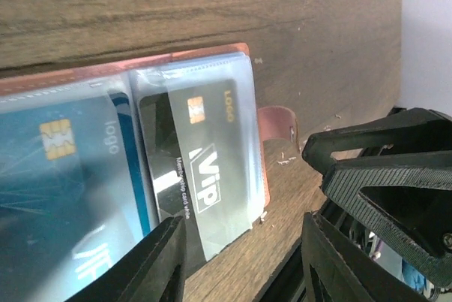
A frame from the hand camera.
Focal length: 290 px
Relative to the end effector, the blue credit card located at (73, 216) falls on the left.
